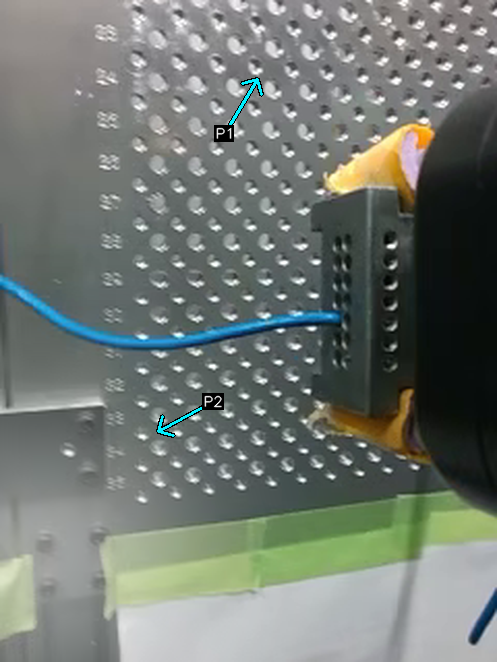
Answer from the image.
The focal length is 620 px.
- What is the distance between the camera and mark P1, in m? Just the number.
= 0.320
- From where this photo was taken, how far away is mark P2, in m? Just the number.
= 0.362
